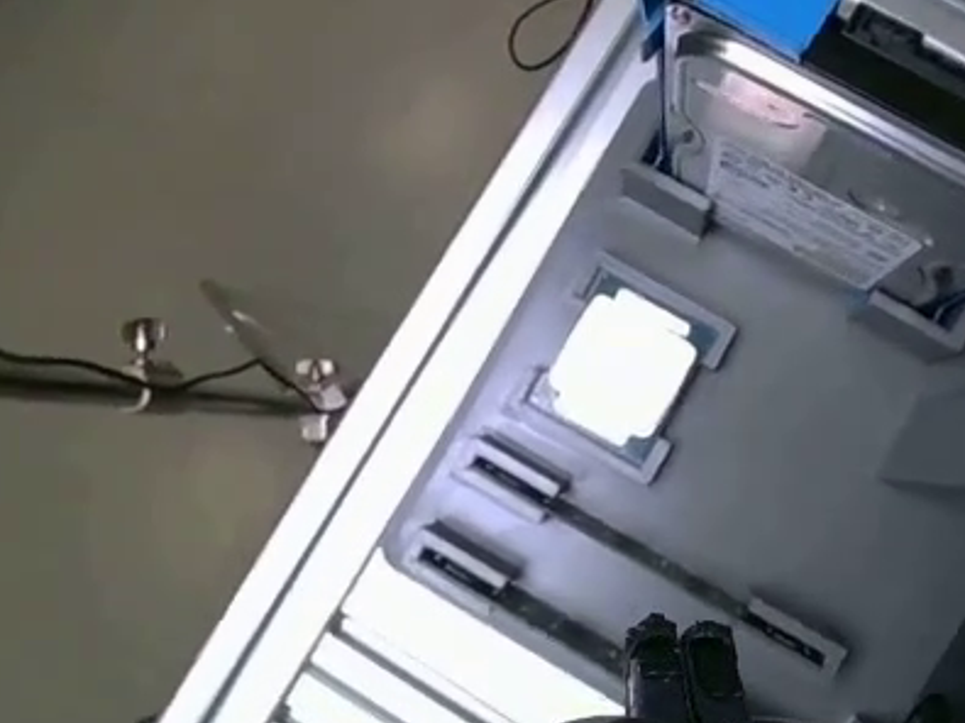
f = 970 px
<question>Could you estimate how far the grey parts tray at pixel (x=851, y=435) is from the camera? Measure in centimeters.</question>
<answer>About 34.0 cm</answer>
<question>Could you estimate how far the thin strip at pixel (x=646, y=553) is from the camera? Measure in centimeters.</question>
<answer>About 33.7 cm</answer>
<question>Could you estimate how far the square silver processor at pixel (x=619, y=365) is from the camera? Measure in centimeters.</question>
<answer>About 33.4 cm</answer>
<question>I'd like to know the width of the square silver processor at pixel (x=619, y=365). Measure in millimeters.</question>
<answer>About 42 mm</answer>
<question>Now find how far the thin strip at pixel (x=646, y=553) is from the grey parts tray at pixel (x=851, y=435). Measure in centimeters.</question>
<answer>About 8.4 cm</answer>
